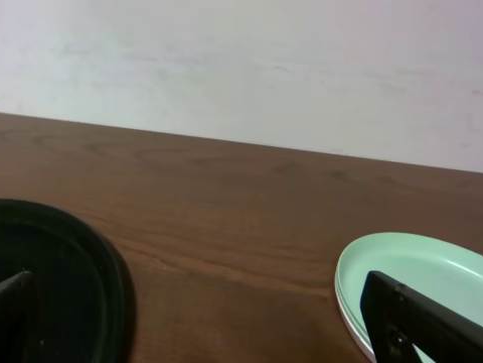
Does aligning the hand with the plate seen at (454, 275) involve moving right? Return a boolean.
True

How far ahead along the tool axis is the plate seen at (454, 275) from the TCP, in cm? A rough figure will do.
18 centimeters.

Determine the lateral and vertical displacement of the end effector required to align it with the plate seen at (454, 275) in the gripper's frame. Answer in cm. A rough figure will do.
Right: 26 centimeters, down: 15 centimeters.

